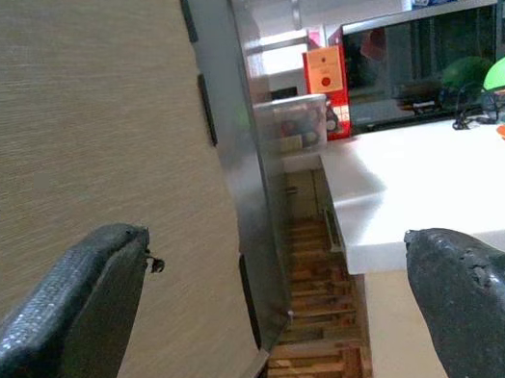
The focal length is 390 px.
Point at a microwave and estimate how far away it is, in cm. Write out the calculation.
Location: (419, 63)
Endpoints: (424, 7), (447, 117)
Apparent size = √((447 - 424)² + (117 - 7)²) = 112 px
Real size ≈ 27.1 cm
Distance from the camera = focal length · real size / apparent size = 390 · 27.1 / 112 = 94.4 cm
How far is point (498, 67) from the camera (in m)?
0.84
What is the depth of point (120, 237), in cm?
8.4
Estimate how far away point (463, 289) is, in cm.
7.7
